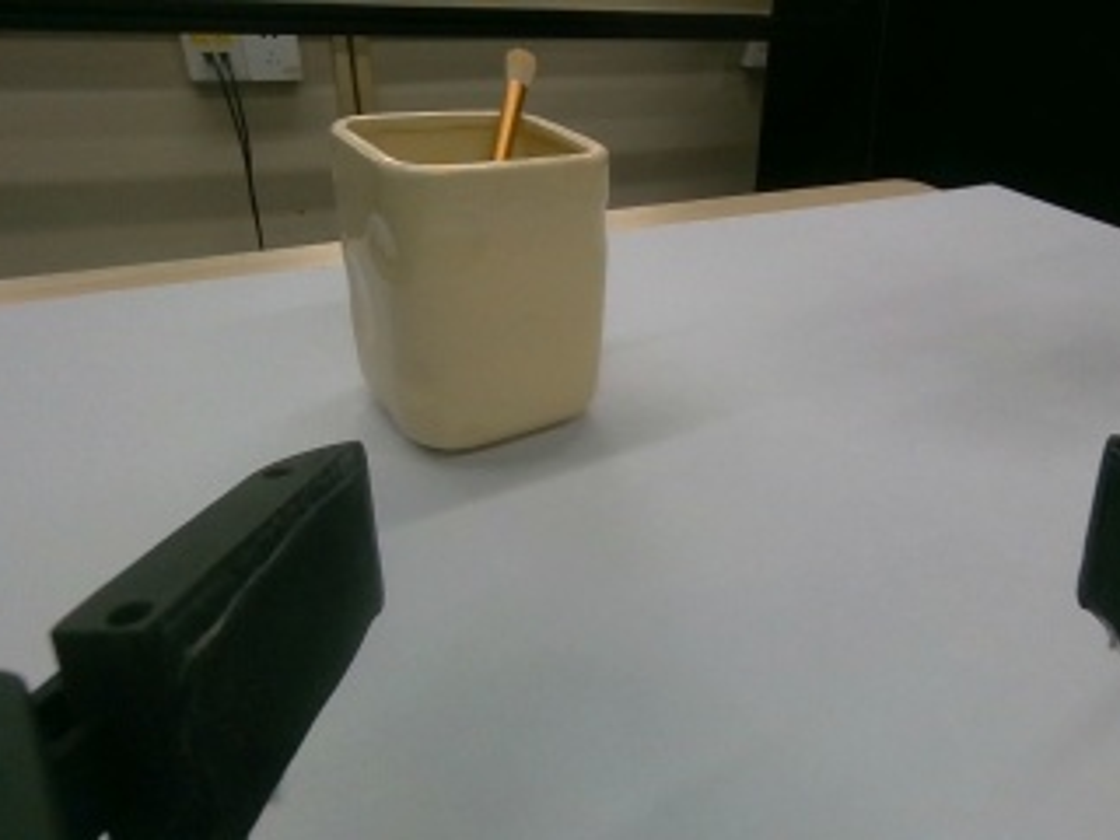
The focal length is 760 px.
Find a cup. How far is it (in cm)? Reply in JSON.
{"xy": [474, 281], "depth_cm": 25.4}
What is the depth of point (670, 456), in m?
0.305
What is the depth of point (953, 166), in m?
1.372
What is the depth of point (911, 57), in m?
1.402
